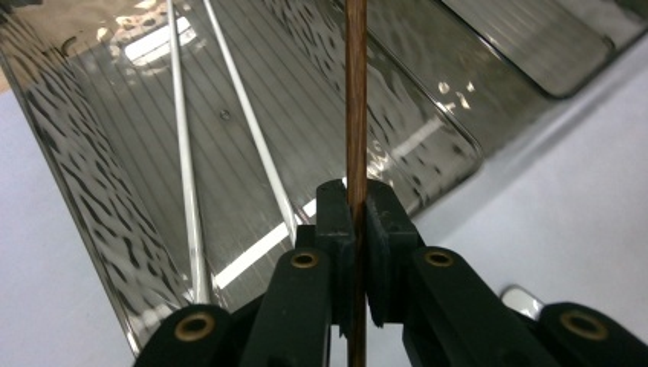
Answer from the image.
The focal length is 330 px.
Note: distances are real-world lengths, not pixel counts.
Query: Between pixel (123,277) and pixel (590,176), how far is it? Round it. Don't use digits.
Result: Twenty-seven centimetres.
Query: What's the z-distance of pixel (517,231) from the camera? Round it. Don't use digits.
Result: Twenty-one centimetres.
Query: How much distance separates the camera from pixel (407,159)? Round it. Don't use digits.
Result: Twenty centimetres.
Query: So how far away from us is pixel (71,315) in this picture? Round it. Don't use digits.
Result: Nineteen centimetres.
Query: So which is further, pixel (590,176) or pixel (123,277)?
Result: Pixel (590,176).
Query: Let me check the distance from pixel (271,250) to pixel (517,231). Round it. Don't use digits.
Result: Fifteen centimetres.
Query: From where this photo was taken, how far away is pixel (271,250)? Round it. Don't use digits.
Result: Twenty centimetres.
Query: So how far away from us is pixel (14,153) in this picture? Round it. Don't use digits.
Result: Twenty-two centimetres.
